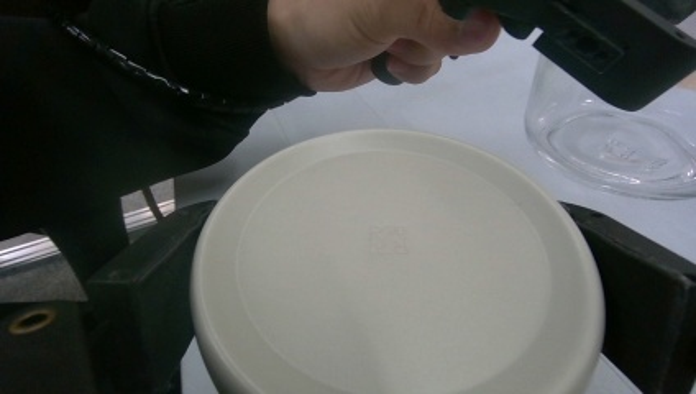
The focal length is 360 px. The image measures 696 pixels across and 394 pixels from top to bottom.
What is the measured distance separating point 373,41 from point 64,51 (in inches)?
7.04

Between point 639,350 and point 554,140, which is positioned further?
point 554,140

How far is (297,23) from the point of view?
187mm

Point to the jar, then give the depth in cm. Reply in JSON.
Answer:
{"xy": [616, 140], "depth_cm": 30.2}

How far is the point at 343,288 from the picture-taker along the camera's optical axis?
6.6cm

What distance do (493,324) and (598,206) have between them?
0.245 metres

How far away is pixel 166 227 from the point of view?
0.076 meters

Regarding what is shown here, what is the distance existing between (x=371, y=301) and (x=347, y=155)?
3.9cm

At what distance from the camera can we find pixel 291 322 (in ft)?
0.201

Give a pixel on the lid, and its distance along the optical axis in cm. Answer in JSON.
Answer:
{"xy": [394, 263], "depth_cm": 7.0}

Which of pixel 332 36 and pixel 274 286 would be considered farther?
pixel 332 36

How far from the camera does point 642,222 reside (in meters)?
0.238

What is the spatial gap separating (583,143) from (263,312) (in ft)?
1.074

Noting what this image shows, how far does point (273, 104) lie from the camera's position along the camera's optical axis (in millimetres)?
236

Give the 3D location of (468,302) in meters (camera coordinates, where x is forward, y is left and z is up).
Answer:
(0.064, -0.022, -0.019)

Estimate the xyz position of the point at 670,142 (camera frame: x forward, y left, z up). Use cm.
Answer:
(29.5, -26.9, 4.5)

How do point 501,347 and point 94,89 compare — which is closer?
point 501,347

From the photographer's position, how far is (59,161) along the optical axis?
24.0 cm

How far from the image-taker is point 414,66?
19.5cm
